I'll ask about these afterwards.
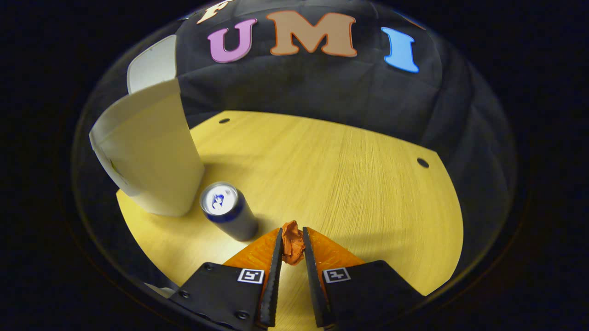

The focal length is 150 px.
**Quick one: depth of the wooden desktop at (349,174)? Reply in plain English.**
It's 347 millimeters away.

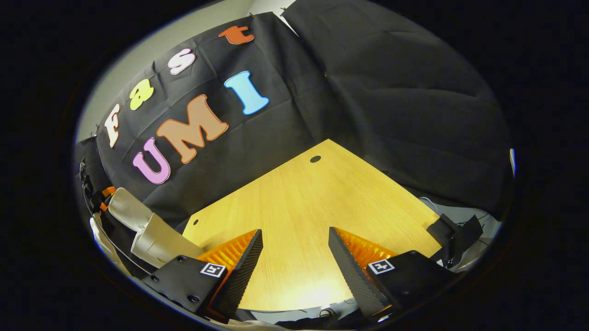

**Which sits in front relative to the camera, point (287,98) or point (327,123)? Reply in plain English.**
Pretty sure it's point (287,98).

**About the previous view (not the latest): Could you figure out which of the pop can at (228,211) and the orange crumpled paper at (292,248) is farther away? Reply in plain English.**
The pop can, I'd say.

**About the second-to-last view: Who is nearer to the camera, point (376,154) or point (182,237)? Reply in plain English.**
Should be point (182,237).

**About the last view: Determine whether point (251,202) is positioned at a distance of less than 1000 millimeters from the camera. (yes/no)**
Yes.

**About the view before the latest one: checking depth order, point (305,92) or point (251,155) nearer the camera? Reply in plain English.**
Point (251,155).

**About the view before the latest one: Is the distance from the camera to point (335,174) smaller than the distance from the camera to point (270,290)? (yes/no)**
No.

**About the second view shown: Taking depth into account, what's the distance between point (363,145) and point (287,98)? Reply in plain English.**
It comes to 595 millimeters.

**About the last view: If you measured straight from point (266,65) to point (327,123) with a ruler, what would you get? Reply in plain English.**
Roughly 555 millimeters in a straight line.

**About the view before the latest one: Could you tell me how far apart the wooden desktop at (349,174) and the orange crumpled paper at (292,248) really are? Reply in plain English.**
They're about 278 millimeters apart.

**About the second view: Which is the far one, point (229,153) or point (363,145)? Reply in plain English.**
I think point (363,145).

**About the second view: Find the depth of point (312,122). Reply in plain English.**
Somewhere near 846 millimeters.

